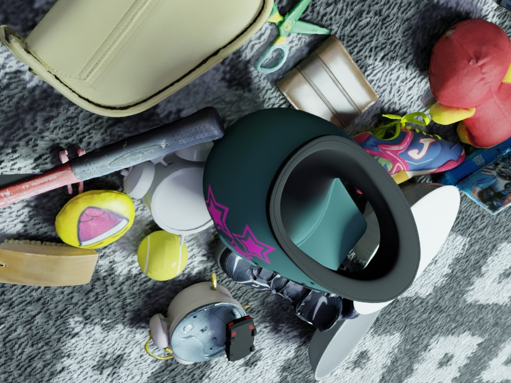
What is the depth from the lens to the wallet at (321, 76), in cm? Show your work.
Edge pixels: (305, 58), (356, 118)
Physical size across the view ≈ 10.2 cm
Apparent size = √((356 − 305)² + (118 − 58)²) = 79 px
Focal length ≈ 570 px
Depth = focal length × physical size / apparent size = 570 × 10.2 / 79 = 73.6 cm
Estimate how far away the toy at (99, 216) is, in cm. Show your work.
Edge pixels: (55, 220), (134, 219)
Physical size across the view ≈ 9.5 cm
Apparent size = √((134 − 55)² + (220 − 219)²) = 79 px
Depth = focal length × physical size / apparent size = 570 × 9.5 / 79 = 68.5 cm
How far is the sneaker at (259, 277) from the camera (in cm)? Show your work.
Edge pixels: (216, 255), (355, 317)
Physical size across the view ≈ 22.0 cm
Apparent size = √((355 − 216)² + (317 − 255)²) = 152 px
Depth = focal length × physical size / apparent size = 570 × 22.0 / 152 = 82.5 cm
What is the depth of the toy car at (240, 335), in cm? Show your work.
Edge pixels: (241, 317), (239, 359)
Physical size across the view ≈ 6.2 cm
Apparent size = √((241 − 239)² + (359 − 317)²) = 42 px
Depth = focal length × physical size / apparent size = 570 × 6.2 / 42 = 84.1 cm
